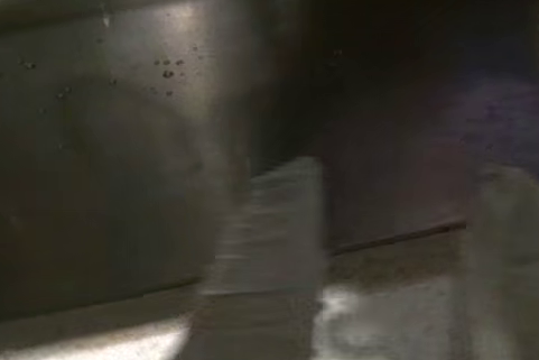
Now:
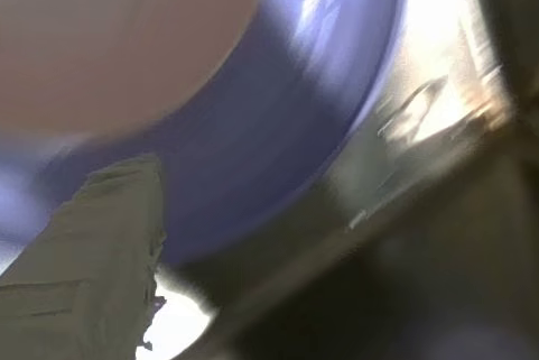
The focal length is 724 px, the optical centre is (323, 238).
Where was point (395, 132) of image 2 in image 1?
out of view
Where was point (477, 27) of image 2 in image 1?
out of view
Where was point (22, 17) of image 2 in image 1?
out of view
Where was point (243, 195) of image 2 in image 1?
out of view
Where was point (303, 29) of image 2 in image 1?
out of view
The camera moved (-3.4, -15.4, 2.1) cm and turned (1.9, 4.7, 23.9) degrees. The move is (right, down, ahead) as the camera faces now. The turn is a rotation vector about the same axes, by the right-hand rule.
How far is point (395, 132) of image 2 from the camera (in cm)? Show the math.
Same point in image 1: out of view, so can't triangulate
Depth by eye ≈ 32.1 cm
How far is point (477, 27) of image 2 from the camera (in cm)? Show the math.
Same point in image 1: out of view, so can't triangulate
Depth by eye ≈ 31.6 cm
